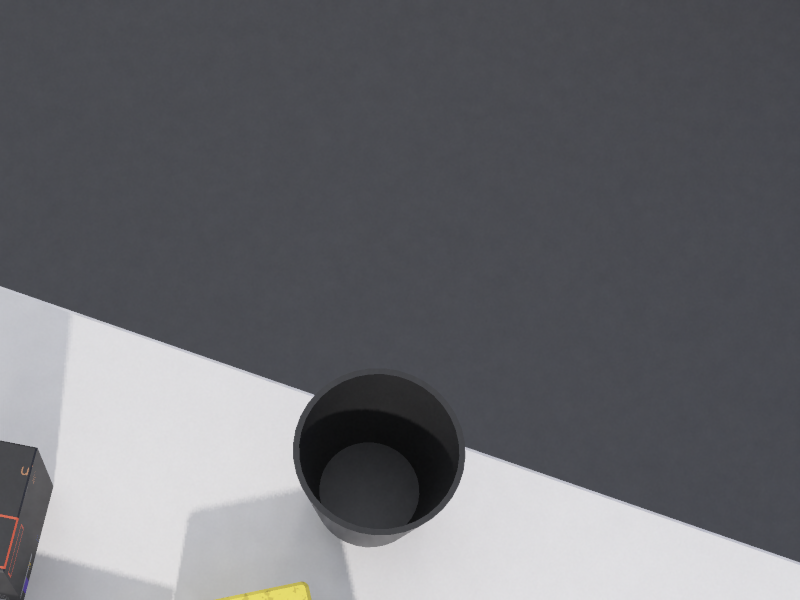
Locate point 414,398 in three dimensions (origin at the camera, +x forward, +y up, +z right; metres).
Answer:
(0.862, -0.048, 0.007)

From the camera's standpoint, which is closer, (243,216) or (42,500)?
(42,500)

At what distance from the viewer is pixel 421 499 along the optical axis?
900mm

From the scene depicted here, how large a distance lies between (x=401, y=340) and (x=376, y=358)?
3.1cm

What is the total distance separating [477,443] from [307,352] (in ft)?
0.601

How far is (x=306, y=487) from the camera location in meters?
0.827

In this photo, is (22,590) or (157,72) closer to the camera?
(22,590)

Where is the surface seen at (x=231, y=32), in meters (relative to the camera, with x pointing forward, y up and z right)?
(1.785, 0.273, -0.172)

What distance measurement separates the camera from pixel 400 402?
87.1cm

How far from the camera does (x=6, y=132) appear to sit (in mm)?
1726

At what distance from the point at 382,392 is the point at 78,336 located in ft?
0.575

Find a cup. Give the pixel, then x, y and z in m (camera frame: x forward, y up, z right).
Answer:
[378,455], at (0.914, -0.081, -0.011)

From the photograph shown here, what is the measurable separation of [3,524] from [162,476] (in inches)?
4.31

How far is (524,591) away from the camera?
0.899 meters

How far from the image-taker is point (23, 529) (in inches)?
32.92

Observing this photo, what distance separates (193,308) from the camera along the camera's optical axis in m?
1.676

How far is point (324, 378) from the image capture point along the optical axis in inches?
65.42

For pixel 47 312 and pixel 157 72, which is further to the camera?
pixel 157 72
